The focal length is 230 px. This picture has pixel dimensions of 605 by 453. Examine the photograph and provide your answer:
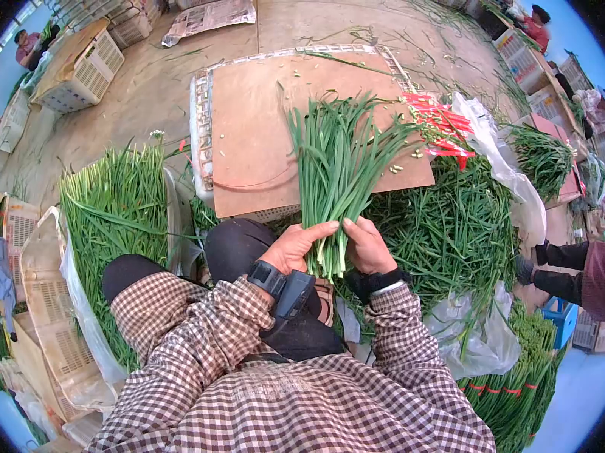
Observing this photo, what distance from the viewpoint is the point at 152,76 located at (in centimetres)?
86.2

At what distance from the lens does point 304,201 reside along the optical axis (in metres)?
0.394

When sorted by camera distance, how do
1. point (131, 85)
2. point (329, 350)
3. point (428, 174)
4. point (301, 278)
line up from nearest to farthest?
point (301, 278), point (329, 350), point (428, 174), point (131, 85)

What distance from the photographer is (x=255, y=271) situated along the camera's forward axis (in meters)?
0.312

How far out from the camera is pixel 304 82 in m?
0.463

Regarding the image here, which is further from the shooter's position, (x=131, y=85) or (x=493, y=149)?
(x=131, y=85)

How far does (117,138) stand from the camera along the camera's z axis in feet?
2.696

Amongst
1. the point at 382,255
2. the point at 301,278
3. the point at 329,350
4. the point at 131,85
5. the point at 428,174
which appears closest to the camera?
the point at 301,278

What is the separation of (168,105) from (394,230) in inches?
42.83

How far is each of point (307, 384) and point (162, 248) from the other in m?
0.458

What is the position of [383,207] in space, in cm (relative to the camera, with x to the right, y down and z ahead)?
(23.2, -5.5, 64.0)

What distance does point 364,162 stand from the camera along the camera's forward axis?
1.387ft

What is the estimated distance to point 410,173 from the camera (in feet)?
1.454

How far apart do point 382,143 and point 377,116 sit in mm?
76

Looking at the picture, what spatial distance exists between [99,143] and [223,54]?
79.9cm

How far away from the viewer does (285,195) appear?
0.426 meters

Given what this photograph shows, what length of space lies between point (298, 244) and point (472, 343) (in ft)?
2.242

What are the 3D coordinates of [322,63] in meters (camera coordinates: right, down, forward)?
(0.052, -0.414, 0.480)

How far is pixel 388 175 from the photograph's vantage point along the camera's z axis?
43.9cm

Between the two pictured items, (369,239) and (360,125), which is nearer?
(369,239)

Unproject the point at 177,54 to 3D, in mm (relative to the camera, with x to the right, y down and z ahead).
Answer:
(-690, -971, 888)

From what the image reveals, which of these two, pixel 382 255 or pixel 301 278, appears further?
pixel 382 255

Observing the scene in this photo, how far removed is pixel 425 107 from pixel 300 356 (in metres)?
0.634
